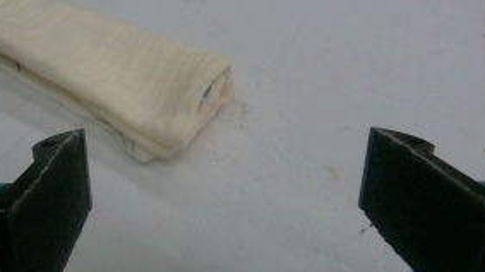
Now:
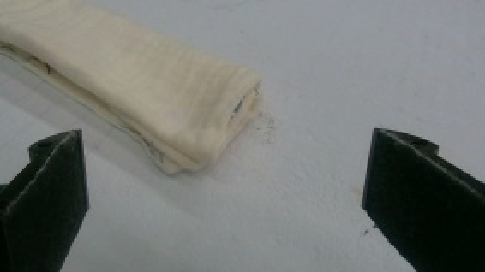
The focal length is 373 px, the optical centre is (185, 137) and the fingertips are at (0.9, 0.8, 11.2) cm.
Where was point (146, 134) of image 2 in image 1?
[117, 124]
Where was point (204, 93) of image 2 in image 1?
[174, 80]
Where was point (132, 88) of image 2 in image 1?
[102, 79]
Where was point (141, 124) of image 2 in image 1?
[111, 114]
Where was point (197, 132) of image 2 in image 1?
[167, 119]
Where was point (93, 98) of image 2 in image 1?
[64, 92]
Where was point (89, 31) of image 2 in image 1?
[58, 26]
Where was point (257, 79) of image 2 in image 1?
[226, 64]
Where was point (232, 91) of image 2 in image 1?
[201, 77]
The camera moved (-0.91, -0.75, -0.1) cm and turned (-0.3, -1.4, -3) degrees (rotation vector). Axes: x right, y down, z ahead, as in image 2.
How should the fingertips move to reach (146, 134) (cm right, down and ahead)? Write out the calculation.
Match in image 1: (117, 124)
Lens distortion: small
Without the rotation = (117, 124) rotated by (0.3, 1.4, 3) degrees = (127, 119)
Shift in x = 127 - 146 = -19 px
Pixels from centre = 127 - 185 = -58 px
Depth = (focal length · move right - pixels from centre · move ahead) / shift = (373 · (-0.91) - (-58) · (-0.1)) / (-19) = (-339.43 - 5.8) / (-19) = -345.23 / (-19) = 18.2 cm
Right of the camera = (x - centre x) · depth / focal length = (146 - 185) · 18.2 / 373 = -1.9 cm
Down from the camera = (y - centre y) · depth / focal length = (134 - 137) · 18.2 / 373 = -0.1 cm
From the fingertips = (right, down, depth) - fingertips = (-1.9, -0.1, 18.2) - (0.9, 0.8, 11.2) = (-2.8, -0.9, 7.0) cm
Between the fingers? no
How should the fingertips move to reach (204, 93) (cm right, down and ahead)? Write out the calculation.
Match in image 1: (174, 80)
Lens distortion: small
Without the rotation = (174, 80) rotated by (0.3, 1.4, 3) degrees = (186, 78)
Shift in x = 186 - 204 = -18 px
Pixels from centre = 186 - 185 = 1 px
Depth = (focal length · move right - pixels from centre · move ahead) / shift = (373 · (-0.91) - 1 · (-0.1)) / (-18) = (-339.43 - (-0.1)) / (-18) = -339.33 / (-18) = 18.9 cm
Right of the camera = (x - centre x) · depth / focal length = (204 - 185) · 18.9 / 373 = 1.0 cm
Down from the camera = (y - centre y) · depth / focal length = (93 - 137) · 18.9 / 373 = -2.2 cm
From the fingertips = (right, down, depth) - fingertips = (1.0, -2.2, 18.9) - (0.9, 0.8, 11.2) = (0.1, -3.0, 7.7) cm
Between the fingers? no
